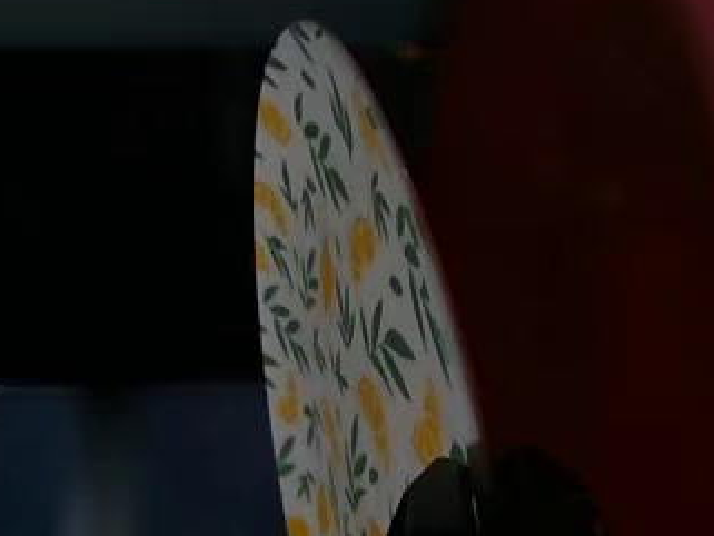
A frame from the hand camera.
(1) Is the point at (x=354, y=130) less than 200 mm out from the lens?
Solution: yes
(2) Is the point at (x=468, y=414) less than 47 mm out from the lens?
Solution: no
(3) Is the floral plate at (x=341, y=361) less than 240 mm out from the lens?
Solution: yes
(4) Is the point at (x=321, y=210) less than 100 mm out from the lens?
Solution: no
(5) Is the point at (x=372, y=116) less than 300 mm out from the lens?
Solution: yes
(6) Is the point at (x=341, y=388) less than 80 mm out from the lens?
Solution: no
